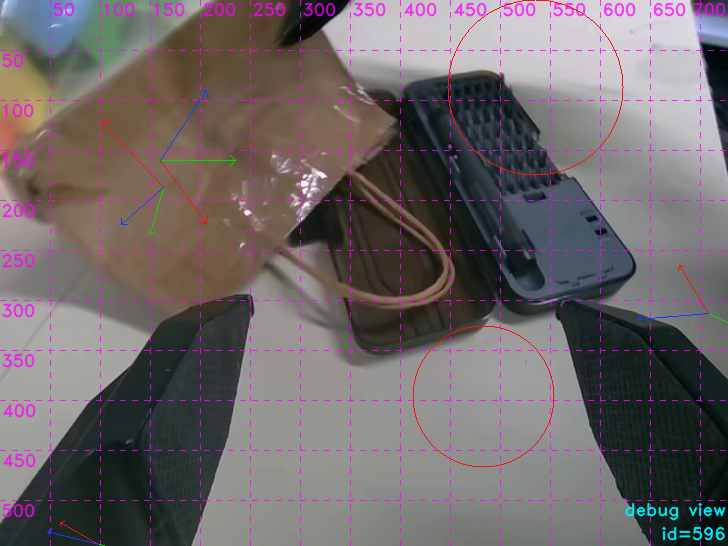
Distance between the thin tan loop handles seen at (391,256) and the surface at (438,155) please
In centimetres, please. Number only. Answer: 8.2
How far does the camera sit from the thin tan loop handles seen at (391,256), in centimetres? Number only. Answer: 25.6
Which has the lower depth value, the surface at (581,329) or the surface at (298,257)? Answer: surface at (581,329)
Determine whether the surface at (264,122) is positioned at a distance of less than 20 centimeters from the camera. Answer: No.
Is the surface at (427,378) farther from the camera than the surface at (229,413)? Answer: Yes.
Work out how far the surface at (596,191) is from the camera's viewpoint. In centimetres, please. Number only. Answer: 29.1
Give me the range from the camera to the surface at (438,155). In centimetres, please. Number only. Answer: 29.0
